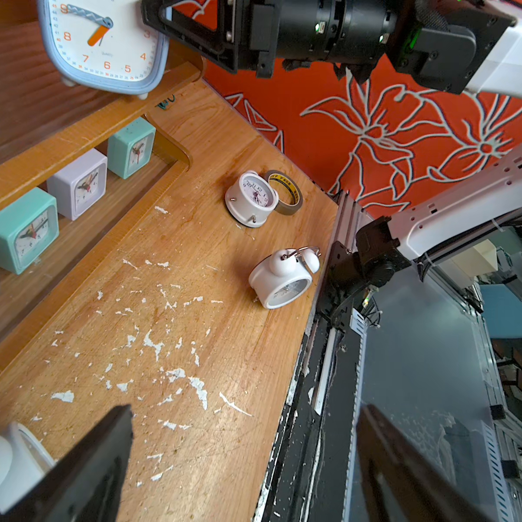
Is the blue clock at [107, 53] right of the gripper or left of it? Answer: left
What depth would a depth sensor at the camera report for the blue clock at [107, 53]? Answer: 24.0 centimeters
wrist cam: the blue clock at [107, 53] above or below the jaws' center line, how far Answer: 11.6 centimeters up
